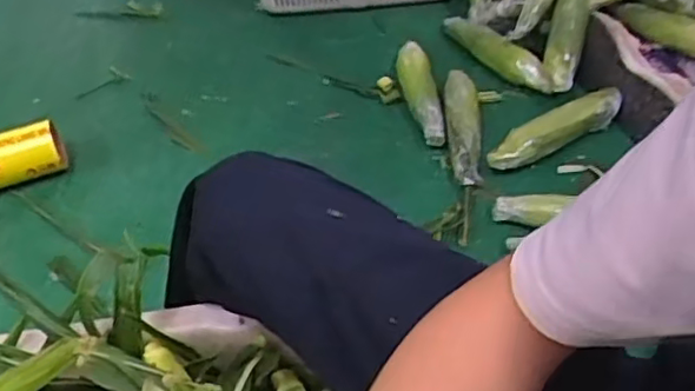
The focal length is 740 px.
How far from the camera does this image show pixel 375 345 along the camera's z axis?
50.0 cm

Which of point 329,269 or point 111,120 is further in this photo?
point 111,120

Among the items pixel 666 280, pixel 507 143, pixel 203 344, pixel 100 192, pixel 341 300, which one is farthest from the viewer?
pixel 100 192

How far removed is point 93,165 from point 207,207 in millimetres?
958

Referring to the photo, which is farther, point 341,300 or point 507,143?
point 507,143

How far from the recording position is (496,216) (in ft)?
3.655

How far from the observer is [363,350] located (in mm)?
500

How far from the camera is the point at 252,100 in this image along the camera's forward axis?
1381 millimetres

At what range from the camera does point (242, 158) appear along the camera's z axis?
1.849 ft

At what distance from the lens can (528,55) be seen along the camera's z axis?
1285 millimetres

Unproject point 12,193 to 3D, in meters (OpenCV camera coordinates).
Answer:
(-0.574, -0.003, 1.265)

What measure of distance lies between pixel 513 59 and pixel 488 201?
31.6 cm

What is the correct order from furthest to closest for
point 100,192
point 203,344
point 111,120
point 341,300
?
point 111,120 > point 100,192 > point 203,344 > point 341,300

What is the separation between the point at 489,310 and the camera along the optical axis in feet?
1.300

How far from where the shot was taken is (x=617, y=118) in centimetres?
121.6

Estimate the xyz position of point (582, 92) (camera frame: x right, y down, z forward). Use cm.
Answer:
(39.3, -17.2, 123.7)

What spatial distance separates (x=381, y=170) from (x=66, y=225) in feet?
1.704

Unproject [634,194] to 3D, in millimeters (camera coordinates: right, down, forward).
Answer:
(127, 0, 326)

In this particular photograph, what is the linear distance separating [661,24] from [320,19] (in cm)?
67.0

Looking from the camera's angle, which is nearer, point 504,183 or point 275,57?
point 504,183

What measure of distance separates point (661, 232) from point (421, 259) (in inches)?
8.48

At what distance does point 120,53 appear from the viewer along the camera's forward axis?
150.6 centimetres

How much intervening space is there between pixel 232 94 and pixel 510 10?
545mm
